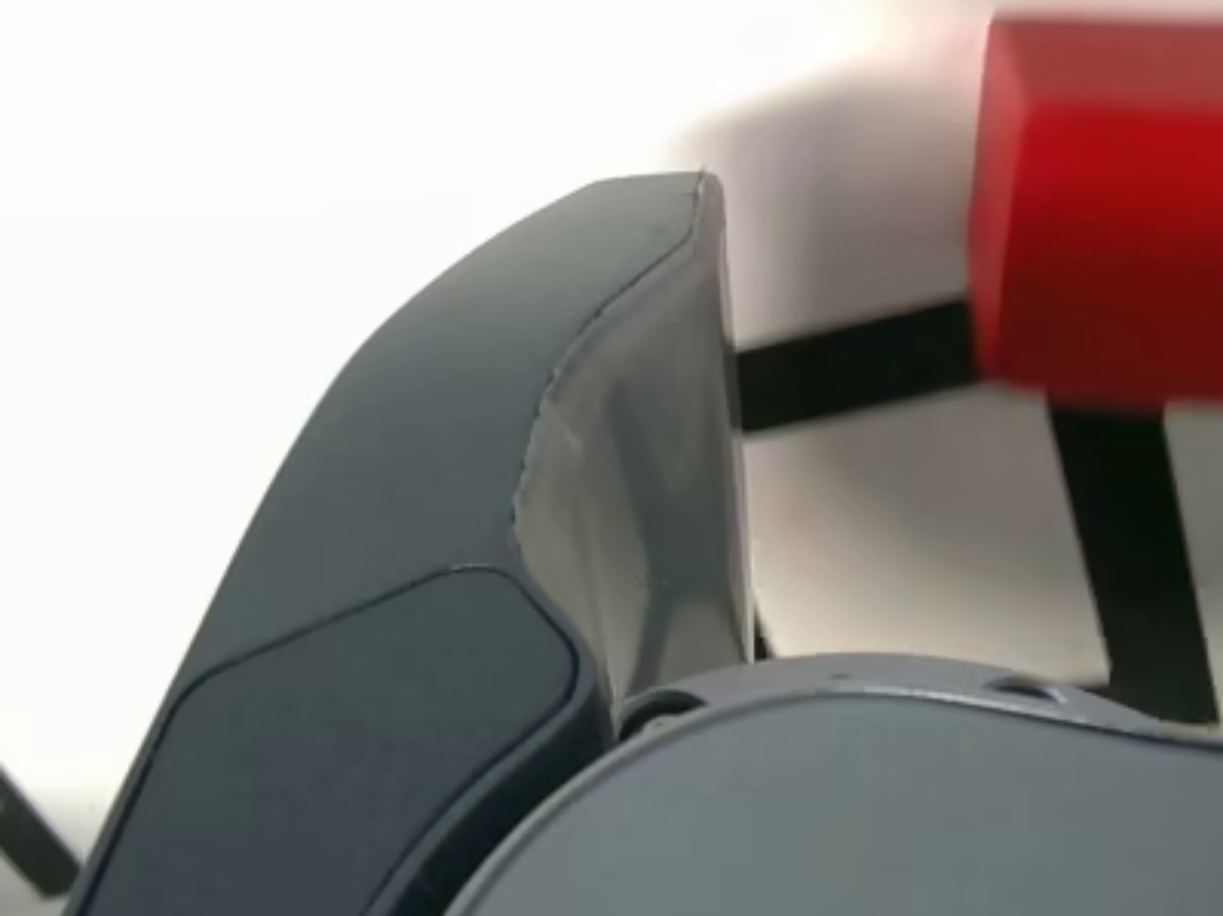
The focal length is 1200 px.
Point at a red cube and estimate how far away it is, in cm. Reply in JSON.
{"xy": [1169, 170], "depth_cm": 13.8}
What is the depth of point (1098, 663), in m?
0.226
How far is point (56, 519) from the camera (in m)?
0.239
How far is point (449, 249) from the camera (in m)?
0.200
